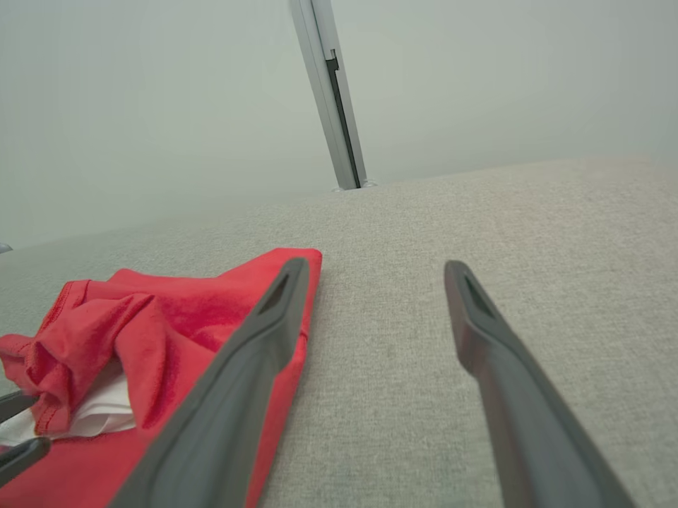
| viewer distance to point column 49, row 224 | 945mm |
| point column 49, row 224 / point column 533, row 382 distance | 1181mm |
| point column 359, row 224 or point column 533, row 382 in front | Point column 533, row 382 |
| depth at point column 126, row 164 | 801mm |
